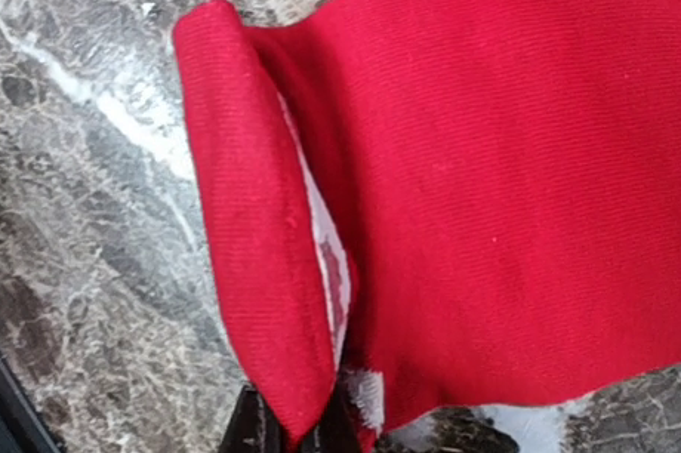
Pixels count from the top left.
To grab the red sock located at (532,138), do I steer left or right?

right

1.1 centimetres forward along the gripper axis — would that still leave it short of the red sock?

yes

